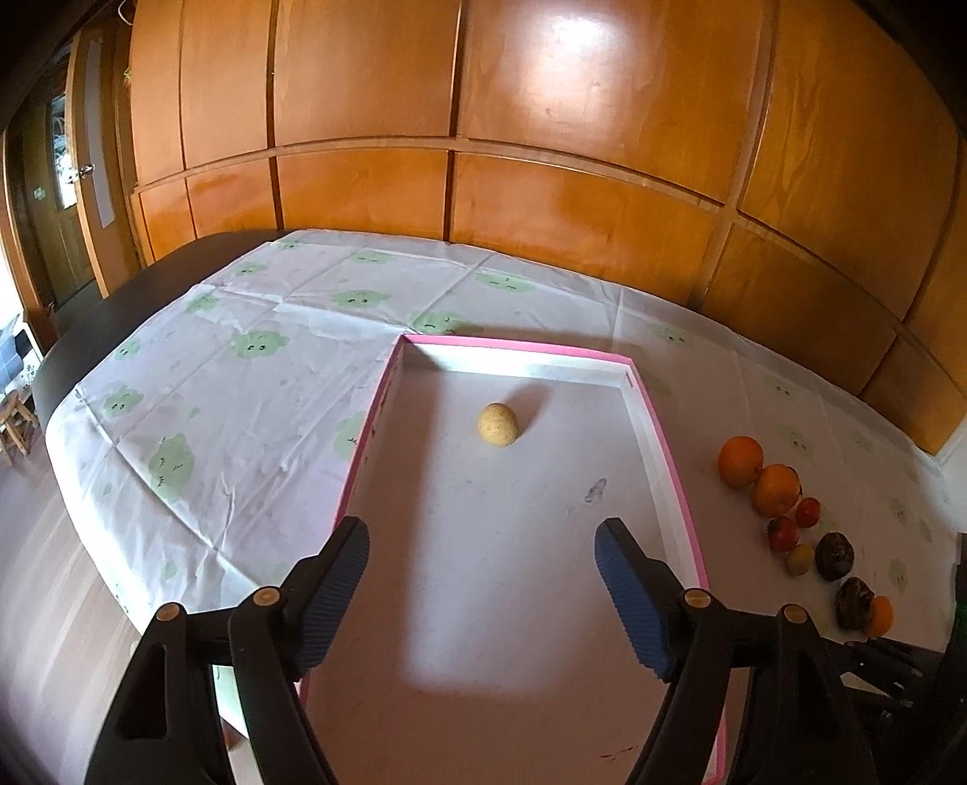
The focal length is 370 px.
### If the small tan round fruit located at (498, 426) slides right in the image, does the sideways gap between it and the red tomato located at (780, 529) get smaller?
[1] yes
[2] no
1

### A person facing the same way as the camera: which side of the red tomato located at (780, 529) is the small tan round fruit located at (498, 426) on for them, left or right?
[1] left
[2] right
1

